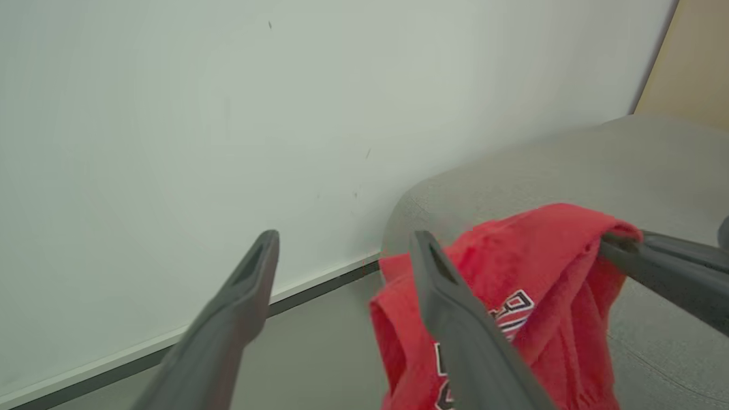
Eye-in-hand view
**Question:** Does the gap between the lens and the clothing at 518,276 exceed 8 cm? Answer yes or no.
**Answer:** yes

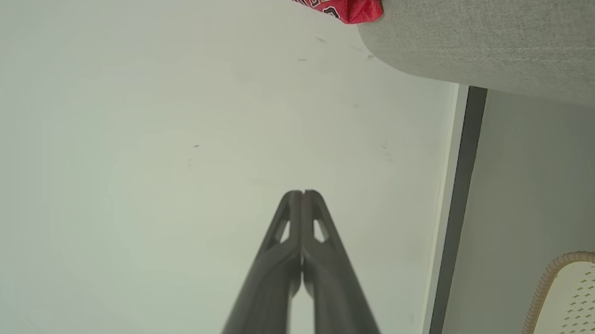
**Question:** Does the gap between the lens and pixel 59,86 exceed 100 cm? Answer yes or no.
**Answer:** no

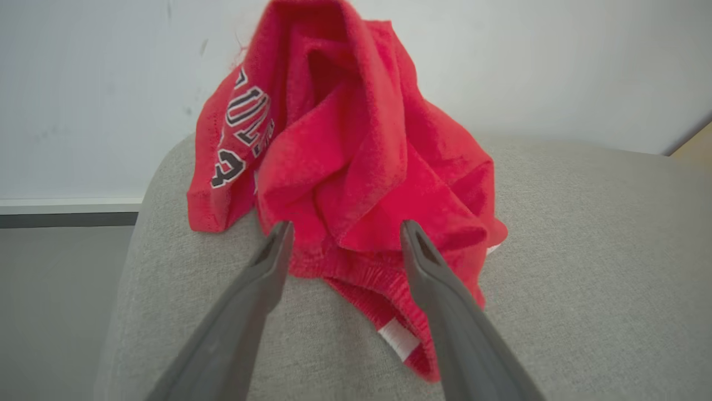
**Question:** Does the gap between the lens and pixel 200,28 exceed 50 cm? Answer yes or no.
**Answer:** no

